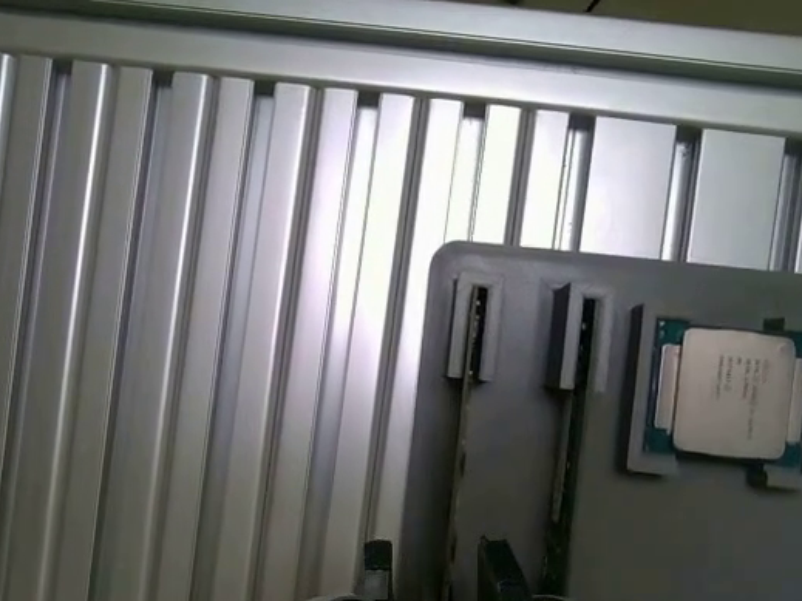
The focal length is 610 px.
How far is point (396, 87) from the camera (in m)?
0.228
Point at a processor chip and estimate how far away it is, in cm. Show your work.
Pixel: (734, 374)
Edges: (727, 455), (741, 331)
Span in pixels = sqrt((741 - 727)^2 + (455 - 331)^2) = 125 px
Real span: about 4.2 cm
Distance = focal length * real span / span in pixels = 610 * 4.2 / 125 = 20.5 cm
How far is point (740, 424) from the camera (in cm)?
20.1
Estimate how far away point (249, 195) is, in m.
0.234
